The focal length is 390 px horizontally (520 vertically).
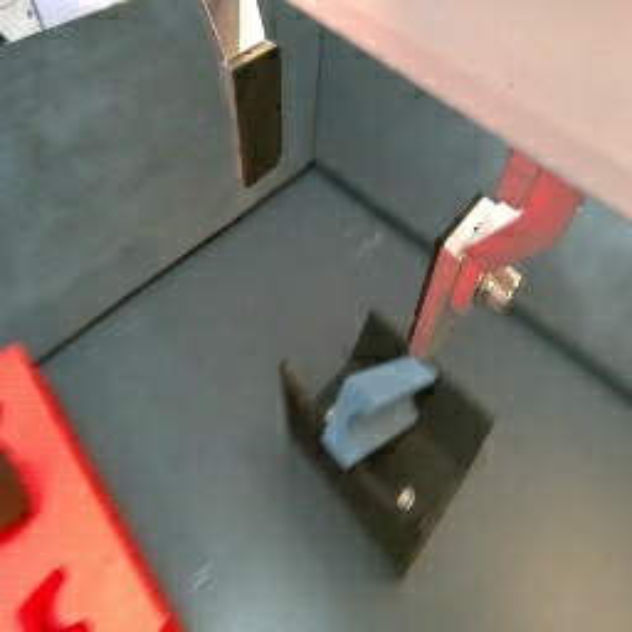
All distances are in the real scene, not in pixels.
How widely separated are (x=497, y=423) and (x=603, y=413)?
0.298ft

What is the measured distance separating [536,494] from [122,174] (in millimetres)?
443

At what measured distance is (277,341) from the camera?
37.7 cm

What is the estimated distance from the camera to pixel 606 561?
26.6cm

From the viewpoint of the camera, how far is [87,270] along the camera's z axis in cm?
38.9

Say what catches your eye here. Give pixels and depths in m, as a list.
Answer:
- fixture (408, 482): 0.293 m

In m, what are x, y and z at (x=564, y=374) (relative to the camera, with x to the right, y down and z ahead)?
(0.229, 0.037, 0.344)

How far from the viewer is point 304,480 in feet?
1.001

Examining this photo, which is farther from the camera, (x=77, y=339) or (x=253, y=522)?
(x=77, y=339)

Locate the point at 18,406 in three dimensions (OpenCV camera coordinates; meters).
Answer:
(-0.220, 0.050, 0.291)

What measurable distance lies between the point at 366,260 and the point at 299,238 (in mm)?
81

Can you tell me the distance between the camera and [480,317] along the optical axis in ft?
1.250

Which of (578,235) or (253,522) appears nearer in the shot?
(253,522)

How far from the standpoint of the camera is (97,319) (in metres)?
0.395

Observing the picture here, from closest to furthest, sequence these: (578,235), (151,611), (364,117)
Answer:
(151,611) → (578,235) → (364,117)

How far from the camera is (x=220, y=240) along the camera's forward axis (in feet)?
1.499

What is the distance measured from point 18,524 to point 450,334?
357mm

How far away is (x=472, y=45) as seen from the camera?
0.210 ft
